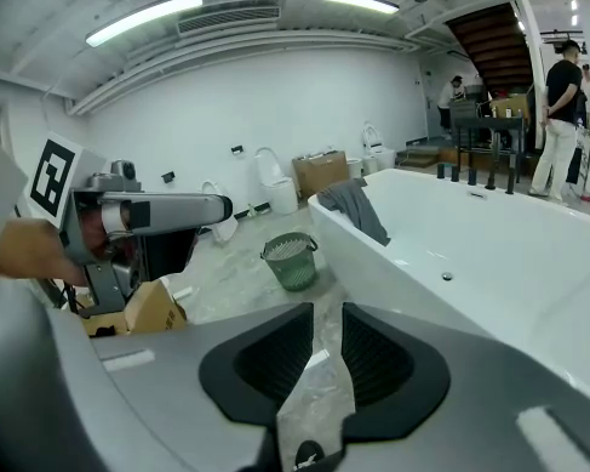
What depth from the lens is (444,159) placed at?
2475 millimetres

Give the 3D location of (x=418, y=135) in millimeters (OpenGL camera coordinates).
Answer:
(2927, 2423, -3378)

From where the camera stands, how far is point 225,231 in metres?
2.463

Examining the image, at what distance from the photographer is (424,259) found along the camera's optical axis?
3.080ft

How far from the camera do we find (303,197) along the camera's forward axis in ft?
9.930

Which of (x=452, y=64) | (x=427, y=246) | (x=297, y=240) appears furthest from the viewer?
(x=452, y=64)

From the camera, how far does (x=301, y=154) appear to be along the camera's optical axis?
9.482 feet

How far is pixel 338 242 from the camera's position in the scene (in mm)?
838

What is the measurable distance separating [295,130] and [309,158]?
71.4 cm

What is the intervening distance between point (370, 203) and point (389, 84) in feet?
11.699

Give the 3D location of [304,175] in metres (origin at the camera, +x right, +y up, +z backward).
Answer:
(0.127, 0.891, -2.613)

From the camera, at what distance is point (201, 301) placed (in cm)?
152.1

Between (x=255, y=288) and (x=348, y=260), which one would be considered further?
(x=255, y=288)

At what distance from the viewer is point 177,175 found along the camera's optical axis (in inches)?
99.12

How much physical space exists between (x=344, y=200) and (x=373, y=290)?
642mm

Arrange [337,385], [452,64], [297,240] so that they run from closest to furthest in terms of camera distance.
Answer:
[337,385] → [297,240] → [452,64]

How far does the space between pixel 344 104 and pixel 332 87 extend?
37.5 cm

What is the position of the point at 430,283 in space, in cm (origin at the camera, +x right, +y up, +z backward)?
(30.5, -11.8, -34.7)

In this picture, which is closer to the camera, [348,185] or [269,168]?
[348,185]

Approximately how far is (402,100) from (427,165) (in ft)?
5.806

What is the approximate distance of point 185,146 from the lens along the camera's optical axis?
238.8cm

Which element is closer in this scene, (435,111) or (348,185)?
(348,185)

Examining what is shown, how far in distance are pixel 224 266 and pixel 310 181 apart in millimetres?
1549
